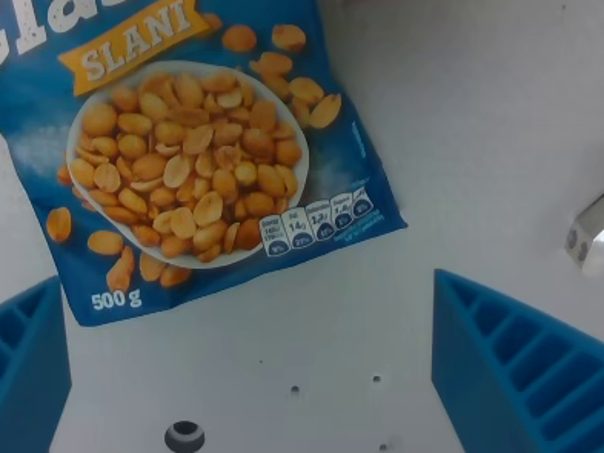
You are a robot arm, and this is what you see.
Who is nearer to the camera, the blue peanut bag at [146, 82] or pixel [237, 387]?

The blue peanut bag at [146, 82].

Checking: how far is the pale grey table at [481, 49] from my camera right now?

14.0 in.

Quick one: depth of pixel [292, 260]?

14.1 in.

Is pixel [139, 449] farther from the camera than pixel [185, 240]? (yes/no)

Yes.

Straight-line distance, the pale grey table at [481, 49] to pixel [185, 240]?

5.2 in.

